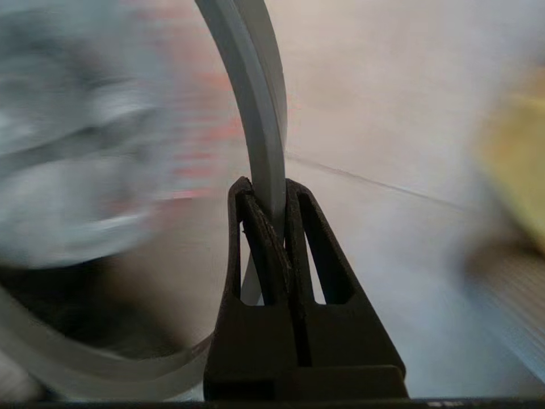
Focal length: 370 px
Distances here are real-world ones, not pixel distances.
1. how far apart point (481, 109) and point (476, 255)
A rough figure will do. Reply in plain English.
Looks like 24 cm.
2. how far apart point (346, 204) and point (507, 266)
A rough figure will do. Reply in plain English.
Looks like 26 cm.
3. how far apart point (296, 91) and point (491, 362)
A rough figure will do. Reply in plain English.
Looks like 63 cm.
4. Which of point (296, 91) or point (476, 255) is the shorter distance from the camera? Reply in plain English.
Point (296, 91).
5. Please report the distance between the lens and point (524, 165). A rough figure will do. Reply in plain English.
Maybe 53 cm.
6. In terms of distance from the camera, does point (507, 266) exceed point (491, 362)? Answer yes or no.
no
